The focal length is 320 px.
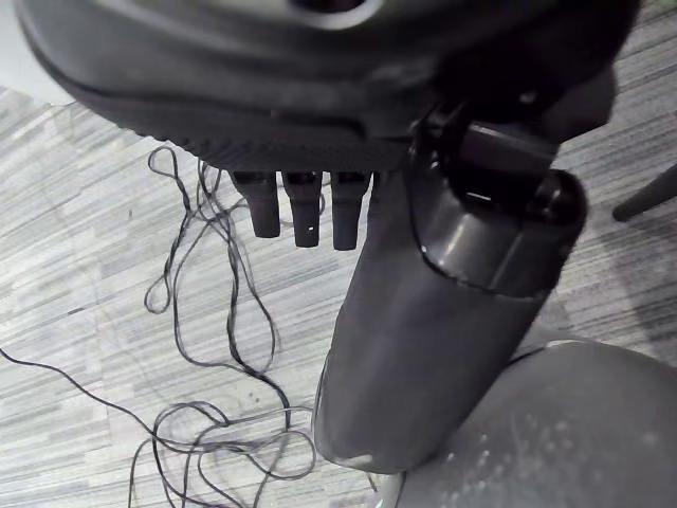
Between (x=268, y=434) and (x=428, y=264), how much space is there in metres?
0.722

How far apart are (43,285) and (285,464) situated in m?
0.881

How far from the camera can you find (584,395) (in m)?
0.119

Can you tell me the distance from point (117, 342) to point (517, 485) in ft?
3.178

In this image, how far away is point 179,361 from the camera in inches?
29.80

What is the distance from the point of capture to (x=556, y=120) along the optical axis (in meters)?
0.059

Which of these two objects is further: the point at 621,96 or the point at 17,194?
the point at 17,194

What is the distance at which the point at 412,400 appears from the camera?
8.6 cm

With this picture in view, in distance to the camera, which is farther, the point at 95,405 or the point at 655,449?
the point at 95,405

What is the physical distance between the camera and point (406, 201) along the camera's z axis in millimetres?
64

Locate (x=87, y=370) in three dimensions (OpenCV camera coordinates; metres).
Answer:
(-0.686, 0.265, 0.837)

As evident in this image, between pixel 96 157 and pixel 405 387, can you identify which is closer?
pixel 405 387

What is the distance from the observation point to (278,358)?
2.241 feet

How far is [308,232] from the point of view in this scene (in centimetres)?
15.0

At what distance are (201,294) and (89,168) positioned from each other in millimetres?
571

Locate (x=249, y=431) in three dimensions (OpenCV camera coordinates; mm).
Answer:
(-218, 342, 681)

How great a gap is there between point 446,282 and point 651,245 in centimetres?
62.7

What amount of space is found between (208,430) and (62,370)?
493 mm

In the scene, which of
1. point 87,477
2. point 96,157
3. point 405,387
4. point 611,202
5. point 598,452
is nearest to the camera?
point 405,387

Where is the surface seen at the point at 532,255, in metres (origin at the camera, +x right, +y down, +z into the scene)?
(0.032, -0.002, 0.057)

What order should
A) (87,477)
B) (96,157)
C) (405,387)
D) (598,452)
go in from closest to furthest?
(405,387) → (598,452) → (87,477) → (96,157)

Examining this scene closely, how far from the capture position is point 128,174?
2.924 feet

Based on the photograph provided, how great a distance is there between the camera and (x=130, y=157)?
89.7 cm
